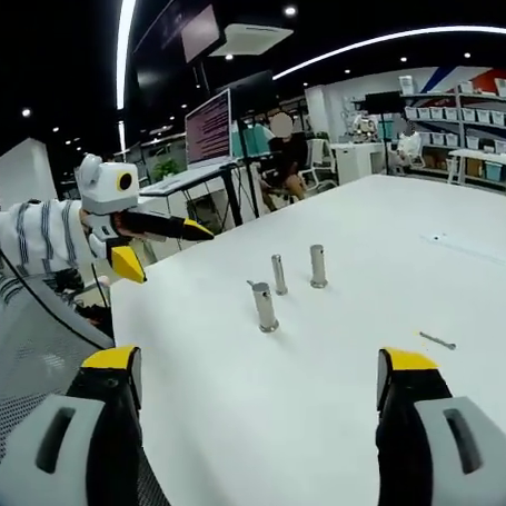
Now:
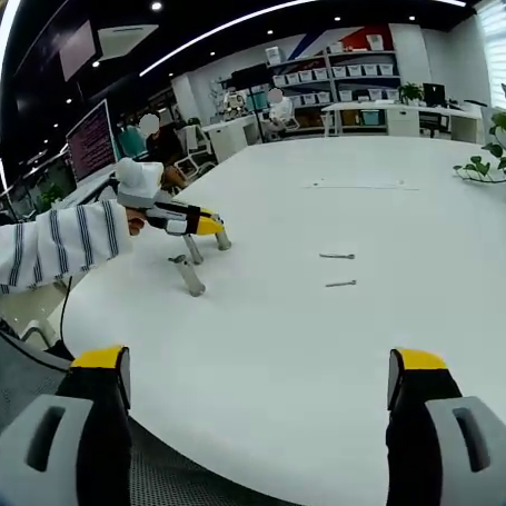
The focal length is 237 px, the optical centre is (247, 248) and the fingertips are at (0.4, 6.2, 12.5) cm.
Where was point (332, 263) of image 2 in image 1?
[429, 345]
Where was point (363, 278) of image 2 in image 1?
[457, 372]
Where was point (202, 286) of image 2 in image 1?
[276, 322]
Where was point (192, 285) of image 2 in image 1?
[265, 318]
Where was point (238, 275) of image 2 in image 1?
[321, 321]
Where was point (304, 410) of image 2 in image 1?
out of view
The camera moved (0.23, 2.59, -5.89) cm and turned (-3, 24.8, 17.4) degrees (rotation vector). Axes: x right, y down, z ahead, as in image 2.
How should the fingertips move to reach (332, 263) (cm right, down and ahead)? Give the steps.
In image 1: (429, 345)
Lens distortion: too large to triangulate
Estimated depth ≈ 32.2 cm
Right of the camera ≈ 12.1 cm
Down from the camera ≈ 2.1 cm
From the fingertips = (right, down, depth) − fingertips = (12.1, 2.1, 32.2) − (0.4, 6.2, 12.5) = (11.7, -4.1, 19.7) cm
Between the fingers? no
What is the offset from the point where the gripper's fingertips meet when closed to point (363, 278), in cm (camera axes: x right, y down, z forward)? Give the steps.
In image 1: (457, 372)
Lens distortion: too large to triangulate
Estimated depth ≈ 28.3 cm
Right of the camera ≈ 15.1 cm
Down from the camera ≈ 4.0 cm
From the fingertips = (right, down, depth) − fingertips = (15.1, 4.0, 28.3) − (0.4, 6.2, 12.5) = (14.7, -2.2, 15.8) cm
Between the fingers? no
